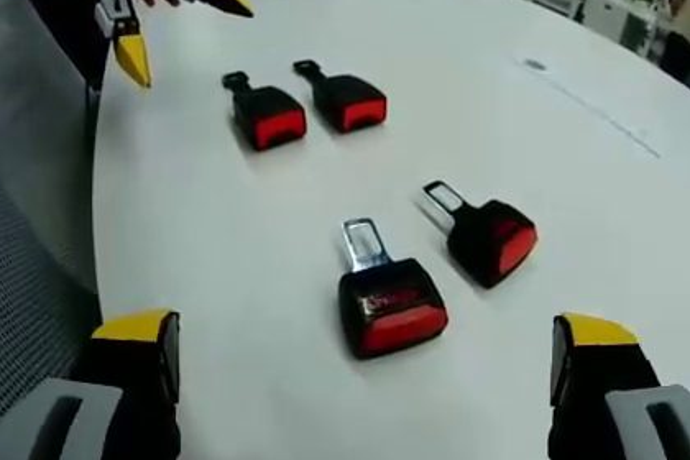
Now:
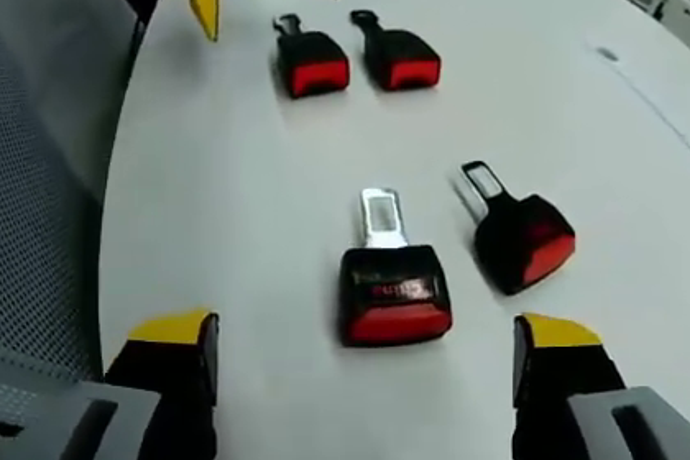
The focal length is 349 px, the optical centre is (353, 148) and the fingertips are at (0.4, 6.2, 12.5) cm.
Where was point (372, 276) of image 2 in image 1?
[371, 292]
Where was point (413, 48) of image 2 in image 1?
[359, 91]
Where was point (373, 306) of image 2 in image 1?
[378, 317]
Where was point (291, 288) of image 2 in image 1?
[295, 317]
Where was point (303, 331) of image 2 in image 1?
[313, 350]
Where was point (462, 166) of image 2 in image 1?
[423, 188]
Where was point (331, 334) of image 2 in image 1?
[341, 349]
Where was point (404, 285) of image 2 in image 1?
[402, 294]
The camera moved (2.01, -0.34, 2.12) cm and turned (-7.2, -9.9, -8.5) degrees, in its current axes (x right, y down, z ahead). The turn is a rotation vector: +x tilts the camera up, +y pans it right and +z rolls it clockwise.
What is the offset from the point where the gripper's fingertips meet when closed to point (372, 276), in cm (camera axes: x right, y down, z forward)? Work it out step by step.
In image 1: (371, 292)
Lens distortion: small
Corrected for the turn = (371, 292) rotated by (7.2, 9.9, 8.5) degrees = (412, 251)
Parallax in x = 412 - 372 = 40 px
Pixels from centre = 412 - 353 = 59 px
Depth = (focal length × move right - pixels from centre × move ahead) / parallax = (349 × 2.01 - 59 × 2.12) / 40 = (701.49 - 125.08) / 40 = 576.41 / 40 = 14.4 cm
Right of the camera ≈ 0.9 cm
Down from the camera ≈ 5.6 cm
From the fingertips = (right, down, depth) - fingertips = (0.9, 5.6, 14.4) - (0.4, 6.2, 12.5) = (0.5, -0.6, 1.9) cm
Between the fingers? no
